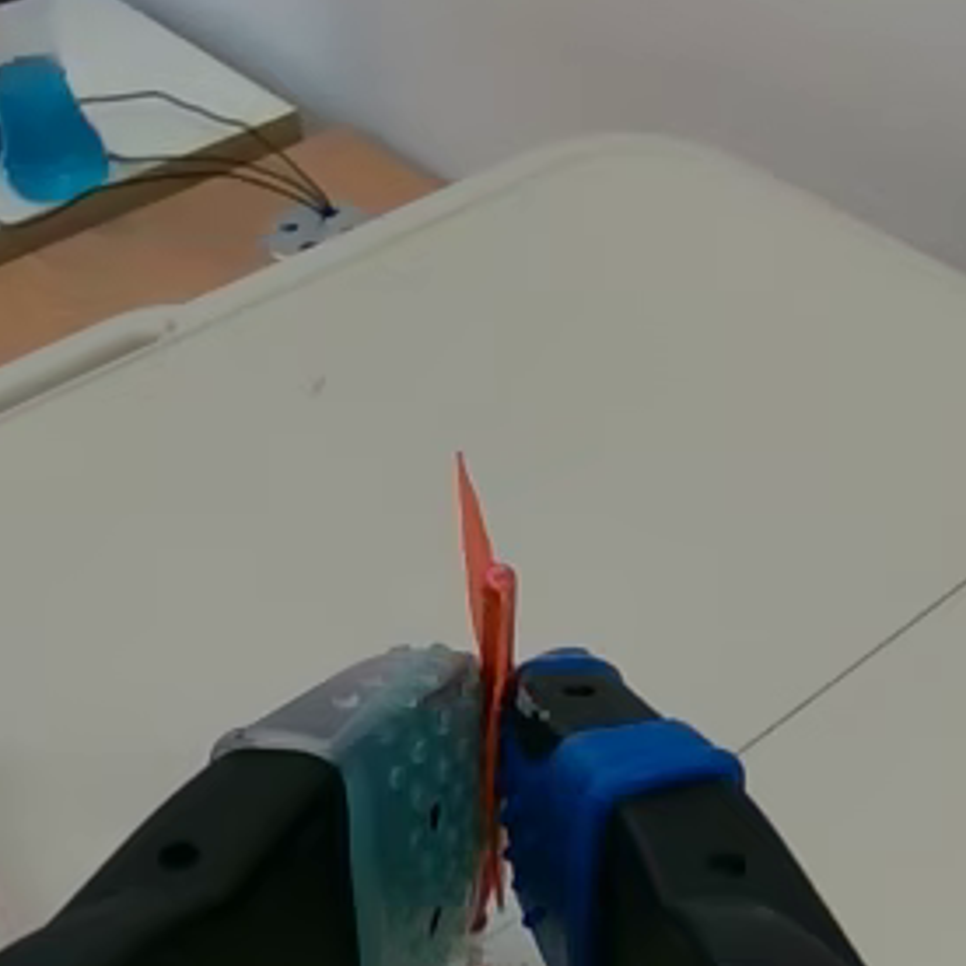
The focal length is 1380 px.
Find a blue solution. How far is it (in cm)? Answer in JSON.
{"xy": [50, 148], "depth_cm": 92.0}
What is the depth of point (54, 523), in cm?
40.3
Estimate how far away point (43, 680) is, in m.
0.365
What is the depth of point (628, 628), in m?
0.372
